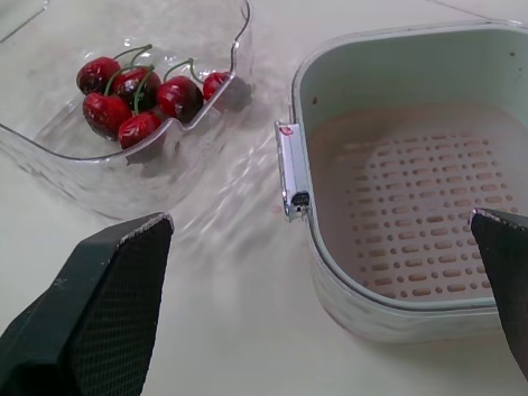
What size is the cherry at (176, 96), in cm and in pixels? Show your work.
Physical span ≈ 3.0 cm
Endpoints: (163, 83), (196, 115)
Apparent span = sqrt((196 - 163)^2 + (115 - 83)^2) = 46 px
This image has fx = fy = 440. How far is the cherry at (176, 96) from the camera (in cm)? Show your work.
Distance from the camera = focal length * physical span / apparent span = 440 * 3.0 / 46 = 28.7 cm
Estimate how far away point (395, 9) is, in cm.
35.9
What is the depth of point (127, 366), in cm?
7.0
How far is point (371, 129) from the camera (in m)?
0.269
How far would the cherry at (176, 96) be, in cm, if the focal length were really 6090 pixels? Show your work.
Distance from the camera = focal length * physical span / apparent span = 6090 * 3.0 / 46 = 397.2 cm
